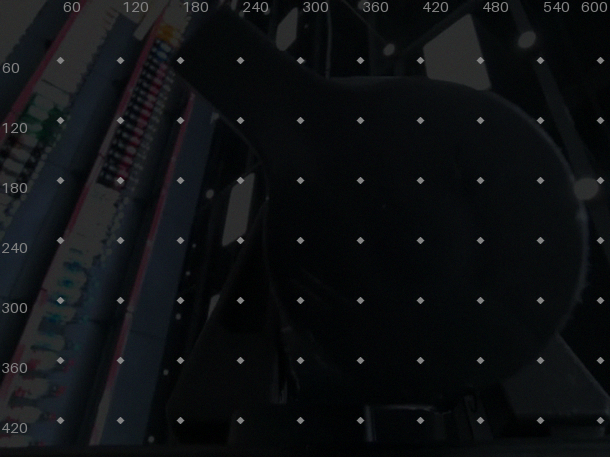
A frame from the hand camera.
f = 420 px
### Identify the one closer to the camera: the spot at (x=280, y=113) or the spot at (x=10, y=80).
The spot at (x=280, y=113).

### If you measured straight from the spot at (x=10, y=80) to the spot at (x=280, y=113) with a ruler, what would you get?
2775 mm.

